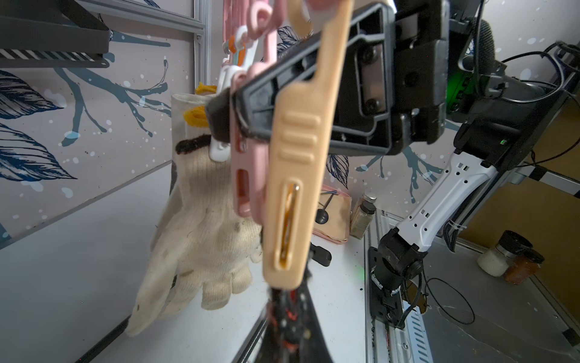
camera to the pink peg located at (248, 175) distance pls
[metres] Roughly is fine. Approx. 0.08 metres.
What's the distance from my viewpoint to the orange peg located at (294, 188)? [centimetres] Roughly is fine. Approx. 6 centimetres.
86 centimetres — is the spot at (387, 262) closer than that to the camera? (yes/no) Yes.
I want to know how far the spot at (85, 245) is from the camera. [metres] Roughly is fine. Approx. 0.42 metres.
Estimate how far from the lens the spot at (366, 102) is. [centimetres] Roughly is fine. Approx. 10 centimetres.
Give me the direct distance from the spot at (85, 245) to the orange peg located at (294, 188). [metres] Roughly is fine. Approx. 0.58 metres.
